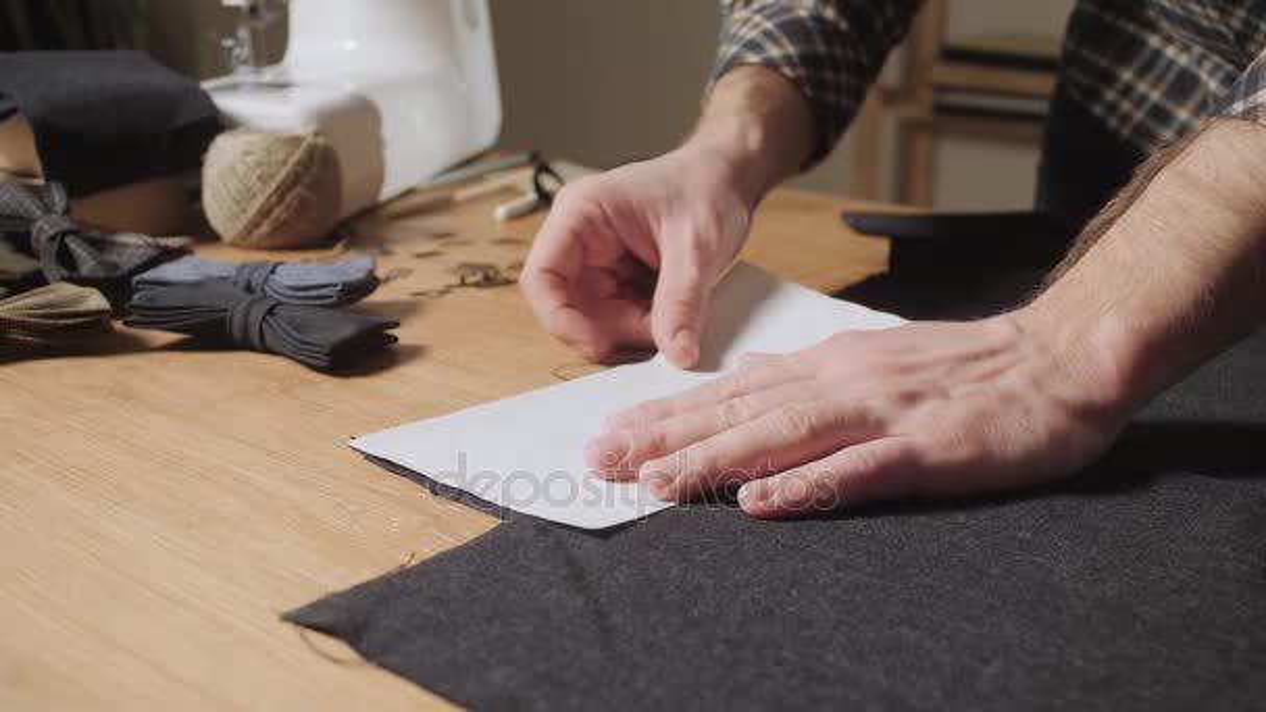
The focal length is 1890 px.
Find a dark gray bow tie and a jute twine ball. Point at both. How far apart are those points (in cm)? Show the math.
Dark gray bow tie: pixel (261, 323), depth ≈ 77.5 cm
Jute twine ball: pixel (271, 188), depth ≈ 91.0 cm
Difference in the image plane ≈ 7.1 cm
Depth difference = 91.0 - 77.5 = 13.5 cm
Straight-line distance = sqrt(difference in the image plane^2 + depth difference^2) = sqrt(7.1^2 + 13.5^2) = 15.3 cm
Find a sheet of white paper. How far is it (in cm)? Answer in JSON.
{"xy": [573, 411], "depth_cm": 70.2}
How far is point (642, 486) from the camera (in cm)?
63.9
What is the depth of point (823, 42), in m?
0.940
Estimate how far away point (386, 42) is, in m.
1.034
